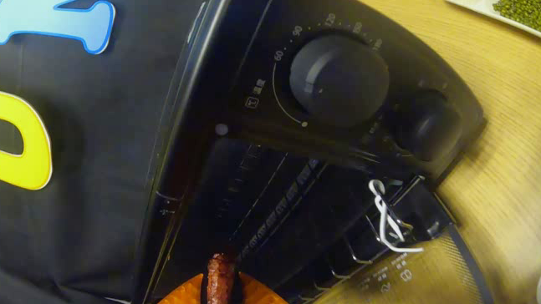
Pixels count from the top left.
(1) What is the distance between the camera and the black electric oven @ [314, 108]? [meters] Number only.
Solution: 0.091
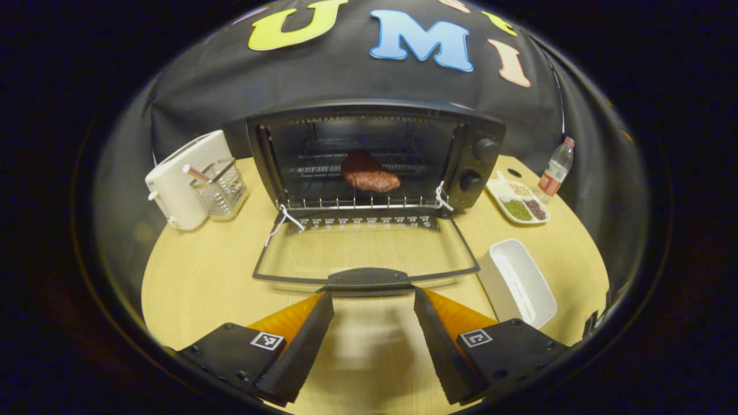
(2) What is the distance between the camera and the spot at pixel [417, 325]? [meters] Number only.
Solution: 0.173
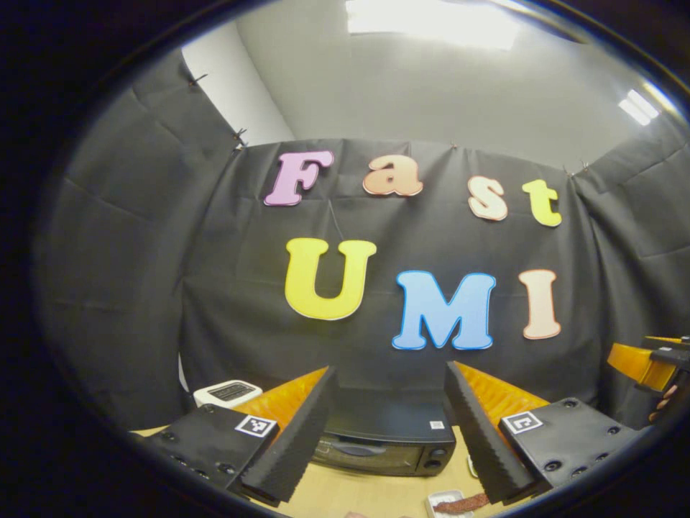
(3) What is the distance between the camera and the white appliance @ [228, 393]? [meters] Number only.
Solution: 0.503
